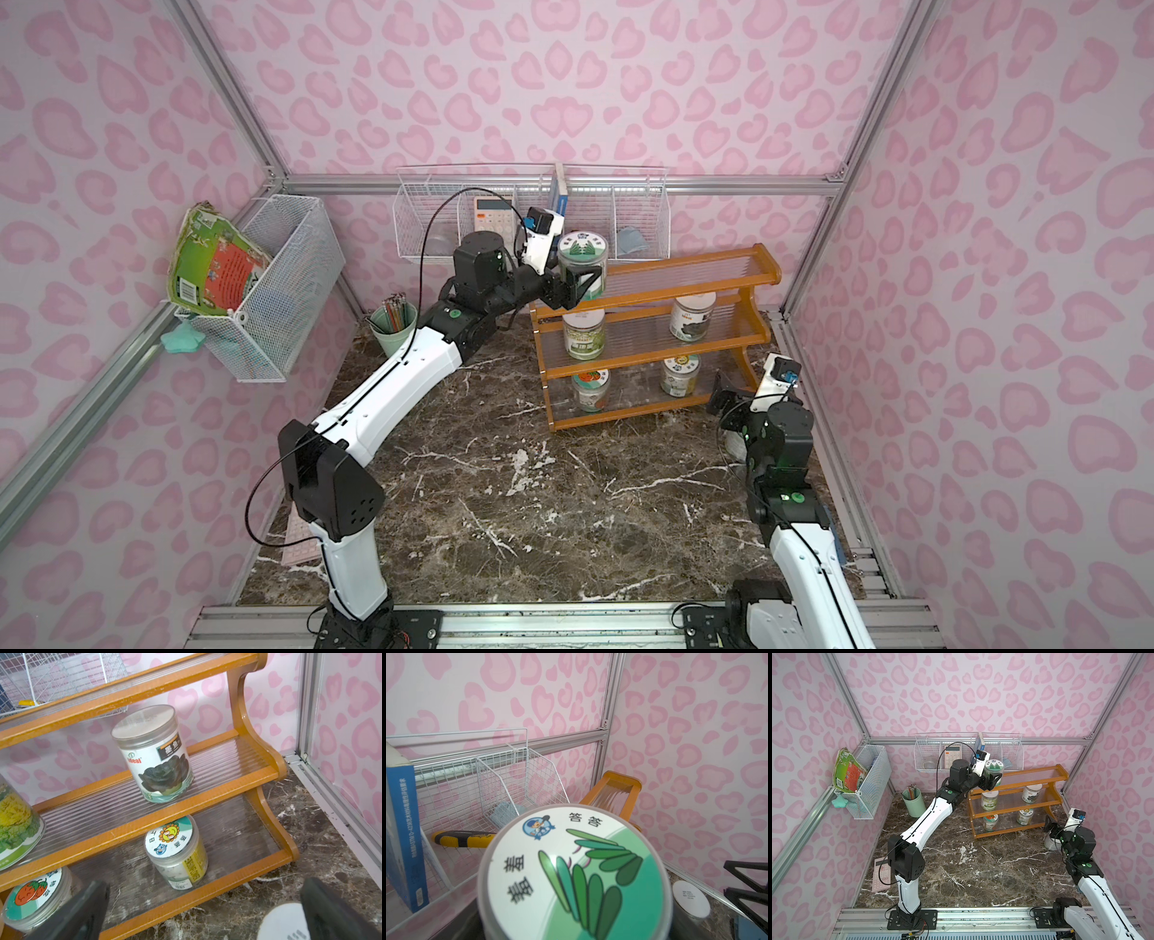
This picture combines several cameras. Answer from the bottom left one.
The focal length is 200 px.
- Is the white-lidded container at (x=284, y=931) positioned less than 10 centimeters from the arm's fingertips? Return JSON.
- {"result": false}
